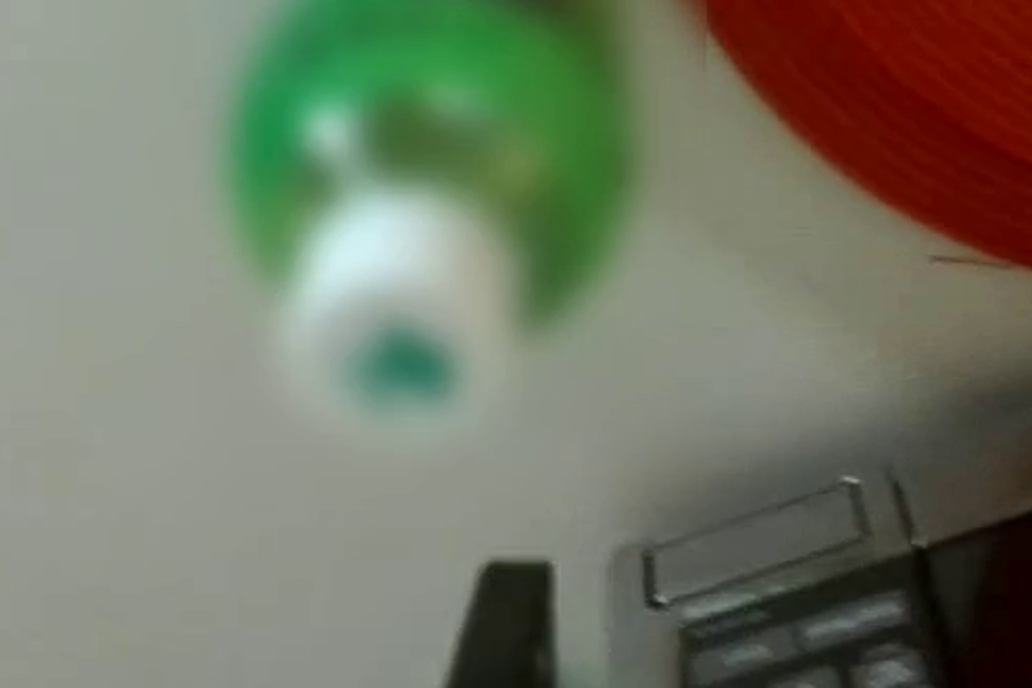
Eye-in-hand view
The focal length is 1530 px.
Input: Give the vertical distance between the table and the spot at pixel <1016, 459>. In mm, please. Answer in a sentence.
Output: Measured up from the table, the spot at pixel <1016, 459> is at 43 mm.
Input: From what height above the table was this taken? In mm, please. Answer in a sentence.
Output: The camera is 383 mm above the table.
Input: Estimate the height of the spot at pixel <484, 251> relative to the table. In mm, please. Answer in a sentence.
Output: The spot at pixel <484, 251> is 172 mm above the table.
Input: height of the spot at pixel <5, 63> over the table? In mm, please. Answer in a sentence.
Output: Relative to the table, the height of the spot at pixel <5, 63> is 0 mm.
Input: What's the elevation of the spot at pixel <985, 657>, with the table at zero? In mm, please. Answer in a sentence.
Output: The spot at pixel <985, 657> is 114 mm above the table.
